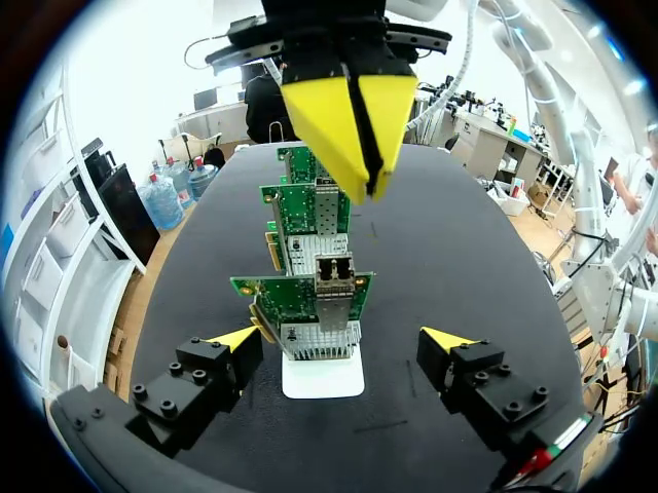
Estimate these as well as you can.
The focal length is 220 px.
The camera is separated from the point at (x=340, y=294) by 0.09 meters.
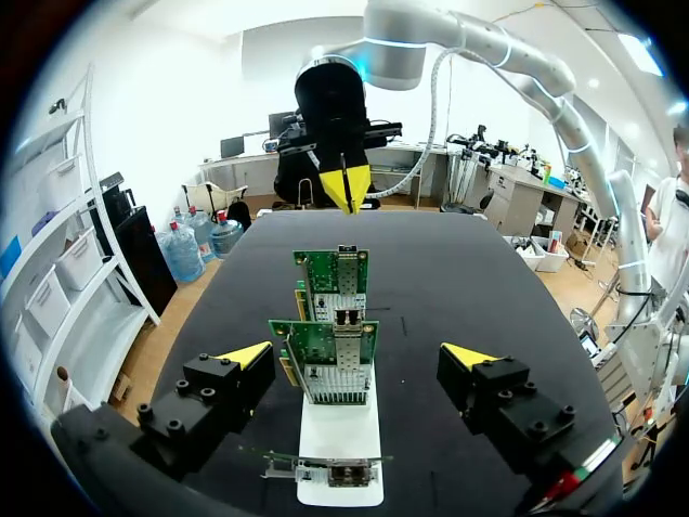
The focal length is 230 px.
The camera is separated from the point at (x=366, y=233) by 0.53 meters.
